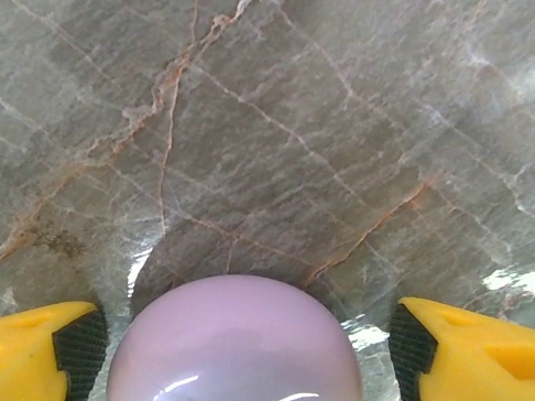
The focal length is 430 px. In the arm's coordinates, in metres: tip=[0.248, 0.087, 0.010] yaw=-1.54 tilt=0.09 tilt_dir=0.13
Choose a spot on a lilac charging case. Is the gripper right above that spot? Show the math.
Lilac charging case: pixel (235, 335)
Where the gripper would land: (240, 317)
Gap right in the image ≈ -0.002 m
Gap up in the image ≈ 0.012 m (measured in the arm's xy plane; from this camera angle, the point appears below the landing spot)
Image right, in the arm's axes = (cos(yaw), sin(yaw)) = (cos(-1.54), sin(-1.54)) = (0.031, -1.000)
Image up, in the arm's axes = (-sin(yaw), cos(yaw)) = (1.000, 0.031)
Move = gap right × image right + gap up × image up = -0.002 × (0.031, -1.000) + 0.012 × (1.000, 0.031) = (0.012, 0.002) m
New position = tip + move = (0.248, 0.087) + (0.012, 0.002) = (0.260, 0.089) m
Distance to move = √(0.012² + 0.002²) = 0.012 m
Lined up (within 0.02 m)? 0.012 < 0.02, so yes
